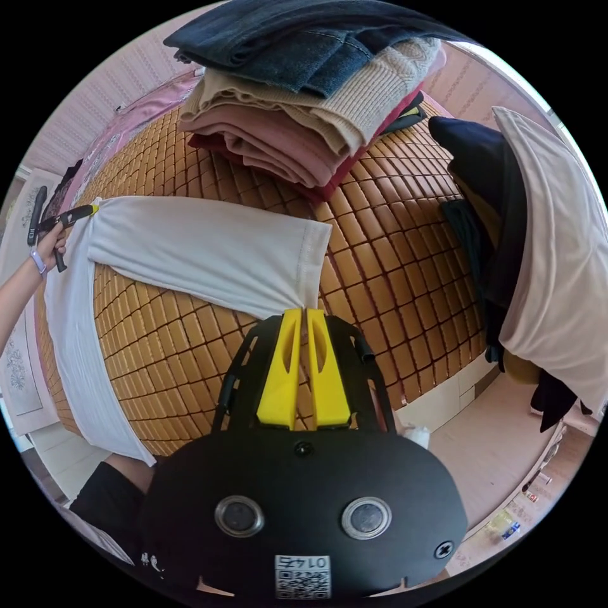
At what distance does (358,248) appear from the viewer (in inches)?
7.01

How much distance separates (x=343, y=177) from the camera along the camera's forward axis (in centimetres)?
15.5

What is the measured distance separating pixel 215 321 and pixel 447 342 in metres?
0.272

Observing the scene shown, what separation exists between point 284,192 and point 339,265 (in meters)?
0.108

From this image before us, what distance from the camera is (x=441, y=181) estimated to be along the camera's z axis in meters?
0.180

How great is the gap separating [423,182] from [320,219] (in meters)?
0.172

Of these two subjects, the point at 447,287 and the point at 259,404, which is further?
the point at 447,287

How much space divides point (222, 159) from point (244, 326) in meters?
0.238

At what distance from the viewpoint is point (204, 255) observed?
0.177 meters

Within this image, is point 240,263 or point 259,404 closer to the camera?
point 259,404

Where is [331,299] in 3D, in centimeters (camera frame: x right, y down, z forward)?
(2.7, -1.1, 17.9)

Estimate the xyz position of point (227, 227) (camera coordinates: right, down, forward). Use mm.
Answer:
(-87, -93, 177)

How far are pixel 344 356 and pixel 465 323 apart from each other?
21.0 centimetres

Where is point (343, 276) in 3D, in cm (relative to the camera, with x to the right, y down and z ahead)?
(4.0, -3.6, 17.9)

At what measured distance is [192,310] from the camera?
0.180m

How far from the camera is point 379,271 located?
6.97 inches

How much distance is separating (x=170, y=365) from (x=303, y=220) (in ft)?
0.764

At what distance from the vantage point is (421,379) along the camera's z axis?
175 millimetres

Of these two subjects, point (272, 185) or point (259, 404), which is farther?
point (272, 185)

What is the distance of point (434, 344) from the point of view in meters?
0.174

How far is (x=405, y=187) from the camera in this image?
178 millimetres
